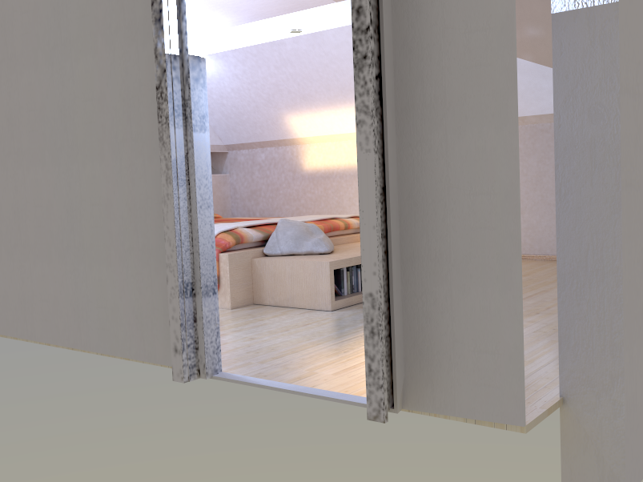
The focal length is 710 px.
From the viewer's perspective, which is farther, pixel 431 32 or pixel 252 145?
pixel 252 145

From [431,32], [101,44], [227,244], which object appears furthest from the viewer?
[227,244]

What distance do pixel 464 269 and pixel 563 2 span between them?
95 cm

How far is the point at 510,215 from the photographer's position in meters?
2.15

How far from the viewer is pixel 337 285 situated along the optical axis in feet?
15.0

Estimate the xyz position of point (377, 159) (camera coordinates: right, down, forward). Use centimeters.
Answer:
(18, -26, 224)

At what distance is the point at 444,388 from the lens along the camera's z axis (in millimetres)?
2348

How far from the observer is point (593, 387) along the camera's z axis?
7.87 feet

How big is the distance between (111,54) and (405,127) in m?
1.61

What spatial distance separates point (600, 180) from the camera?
2.32m

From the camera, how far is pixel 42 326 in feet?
12.5

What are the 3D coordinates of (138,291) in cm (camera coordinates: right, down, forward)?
(-85, 23, 328)

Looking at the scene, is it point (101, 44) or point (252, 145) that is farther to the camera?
point (252, 145)

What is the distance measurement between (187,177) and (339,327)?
54.1 inches

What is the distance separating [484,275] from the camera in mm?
2225

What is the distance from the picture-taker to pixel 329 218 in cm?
573

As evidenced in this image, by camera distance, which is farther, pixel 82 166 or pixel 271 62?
pixel 271 62

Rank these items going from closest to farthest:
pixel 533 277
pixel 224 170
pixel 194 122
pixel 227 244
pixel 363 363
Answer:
1. pixel 194 122
2. pixel 363 363
3. pixel 227 244
4. pixel 533 277
5. pixel 224 170

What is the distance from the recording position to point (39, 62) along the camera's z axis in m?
3.61

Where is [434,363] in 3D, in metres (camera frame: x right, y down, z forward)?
(0.37, 0.41, 2.36)

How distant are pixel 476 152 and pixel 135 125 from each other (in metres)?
1.66

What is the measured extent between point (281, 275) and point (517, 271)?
254 centimetres

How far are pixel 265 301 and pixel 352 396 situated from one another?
2.14 meters
